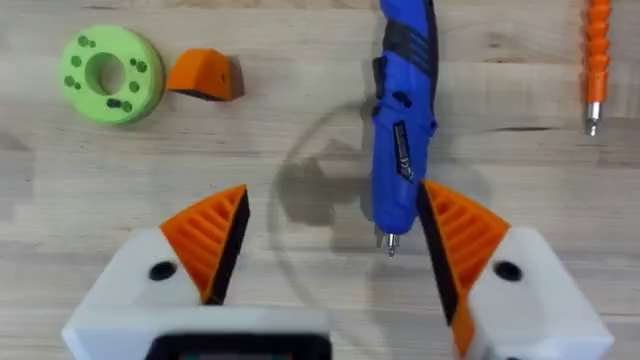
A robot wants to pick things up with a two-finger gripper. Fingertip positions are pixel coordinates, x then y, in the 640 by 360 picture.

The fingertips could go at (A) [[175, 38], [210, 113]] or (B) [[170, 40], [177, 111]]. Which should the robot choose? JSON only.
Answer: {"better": "A", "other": "slips"}

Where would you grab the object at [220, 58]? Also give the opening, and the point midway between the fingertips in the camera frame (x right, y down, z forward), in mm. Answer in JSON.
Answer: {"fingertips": [[193, 116], [197, 32]], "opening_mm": 65, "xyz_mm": [-101, -78, 287]}

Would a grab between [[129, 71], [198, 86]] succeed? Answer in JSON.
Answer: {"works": false, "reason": "blocked"}

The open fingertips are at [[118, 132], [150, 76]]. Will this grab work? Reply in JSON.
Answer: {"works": false, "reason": "finger_hits_object"}

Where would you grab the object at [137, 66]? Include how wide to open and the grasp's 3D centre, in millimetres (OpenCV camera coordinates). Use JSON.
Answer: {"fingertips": [[118, 74], [129, 18]], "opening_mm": 53, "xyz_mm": [-189, -120, 344]}

